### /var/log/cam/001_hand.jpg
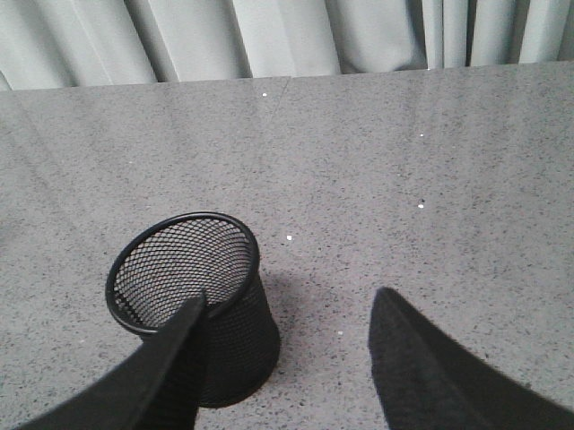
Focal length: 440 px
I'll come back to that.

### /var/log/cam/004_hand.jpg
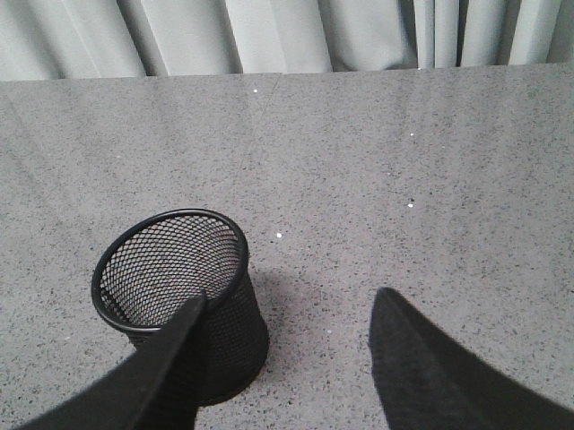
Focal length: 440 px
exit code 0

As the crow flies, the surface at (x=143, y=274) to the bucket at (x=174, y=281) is 3 cm.
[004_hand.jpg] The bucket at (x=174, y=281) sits 32 cm from the camera.
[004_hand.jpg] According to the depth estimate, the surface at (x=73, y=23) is 63 cm from the camera.
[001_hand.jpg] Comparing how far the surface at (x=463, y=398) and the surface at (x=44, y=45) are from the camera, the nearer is the surface at (x=463, y=398).
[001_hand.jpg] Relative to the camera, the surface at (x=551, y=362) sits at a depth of 28 cm.
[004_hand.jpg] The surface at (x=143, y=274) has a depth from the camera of 29 cm.
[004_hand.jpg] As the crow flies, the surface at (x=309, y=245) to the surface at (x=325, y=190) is 7 cm.
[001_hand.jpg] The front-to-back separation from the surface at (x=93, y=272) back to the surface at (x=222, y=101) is 20 cm.
